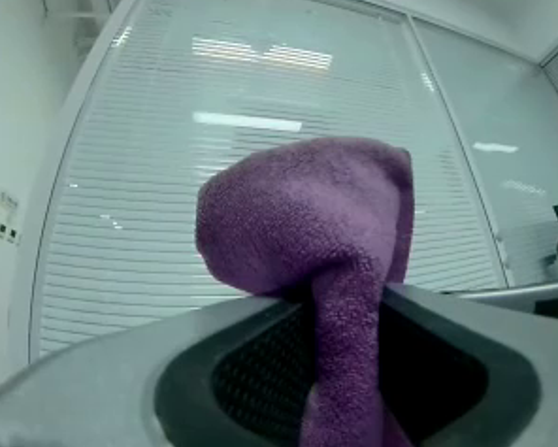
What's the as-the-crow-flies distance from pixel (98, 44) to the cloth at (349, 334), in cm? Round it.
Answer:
approx. 104 centimetres
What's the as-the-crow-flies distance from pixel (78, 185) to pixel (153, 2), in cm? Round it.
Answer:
approx. 73 centimetres
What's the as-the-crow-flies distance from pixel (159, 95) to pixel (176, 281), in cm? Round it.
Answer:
approx. 50 centimetres
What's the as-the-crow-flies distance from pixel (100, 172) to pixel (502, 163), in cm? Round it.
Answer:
approx. 136 centimetres
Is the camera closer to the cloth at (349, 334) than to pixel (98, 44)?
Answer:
yes
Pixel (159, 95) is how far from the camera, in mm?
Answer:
approx. 745 millimetres
